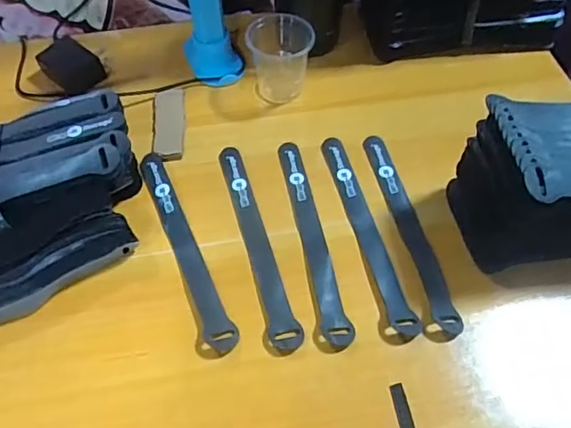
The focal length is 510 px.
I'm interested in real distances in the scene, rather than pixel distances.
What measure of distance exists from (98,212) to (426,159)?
0.299 meters

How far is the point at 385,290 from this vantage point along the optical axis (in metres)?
0.407

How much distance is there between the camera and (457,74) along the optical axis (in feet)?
1.980

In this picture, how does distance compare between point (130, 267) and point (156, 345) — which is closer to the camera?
point (156, 345)

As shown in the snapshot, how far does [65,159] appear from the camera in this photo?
17.36 inches

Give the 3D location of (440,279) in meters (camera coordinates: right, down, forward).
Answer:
(0.125, 0.052, 0.409)

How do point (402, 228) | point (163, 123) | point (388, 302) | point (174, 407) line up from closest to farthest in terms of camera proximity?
point (174, 407), point (388, 302), point (402, 228), point (163, 123)

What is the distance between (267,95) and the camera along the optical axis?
55.5 cm

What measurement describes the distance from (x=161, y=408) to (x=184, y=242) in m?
0.137

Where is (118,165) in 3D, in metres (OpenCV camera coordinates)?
(-0.140, -0.040, 0.427)

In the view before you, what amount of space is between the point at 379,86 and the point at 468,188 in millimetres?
214

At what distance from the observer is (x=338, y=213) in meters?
0.452

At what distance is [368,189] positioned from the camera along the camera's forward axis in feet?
1.534

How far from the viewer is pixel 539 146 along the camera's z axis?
35.5 cm

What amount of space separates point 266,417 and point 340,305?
10.1 centimetres

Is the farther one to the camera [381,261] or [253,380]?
[381,261]

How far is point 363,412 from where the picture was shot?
353mm

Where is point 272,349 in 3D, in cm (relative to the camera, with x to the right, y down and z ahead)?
(-1.0, 10.1, 37.8)

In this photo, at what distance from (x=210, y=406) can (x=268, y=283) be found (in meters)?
0.104

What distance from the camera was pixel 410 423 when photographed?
13.80 inches

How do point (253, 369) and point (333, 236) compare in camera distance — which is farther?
point (333, 236)

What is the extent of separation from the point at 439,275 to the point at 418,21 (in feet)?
1.013

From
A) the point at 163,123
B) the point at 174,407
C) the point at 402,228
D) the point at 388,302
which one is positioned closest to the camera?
the point at 174,407
